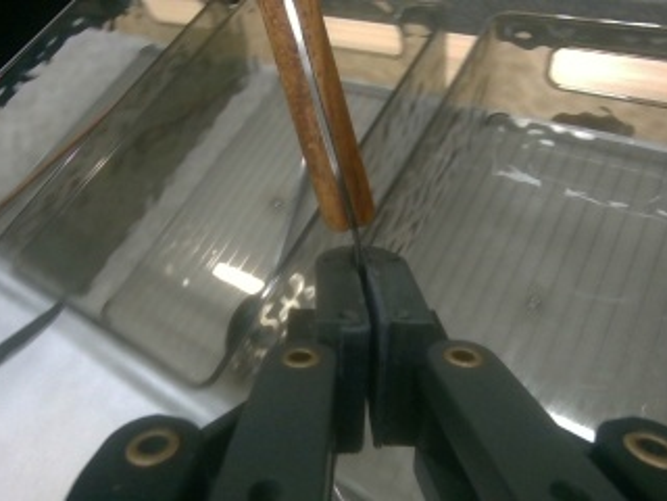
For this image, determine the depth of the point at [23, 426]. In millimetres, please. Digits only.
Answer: 279
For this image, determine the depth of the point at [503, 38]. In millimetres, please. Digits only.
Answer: 272
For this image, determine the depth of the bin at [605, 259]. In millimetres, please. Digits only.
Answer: 254
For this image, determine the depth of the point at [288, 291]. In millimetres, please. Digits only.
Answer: 212
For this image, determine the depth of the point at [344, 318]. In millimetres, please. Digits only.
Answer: 78
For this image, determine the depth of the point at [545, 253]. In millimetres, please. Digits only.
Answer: 264
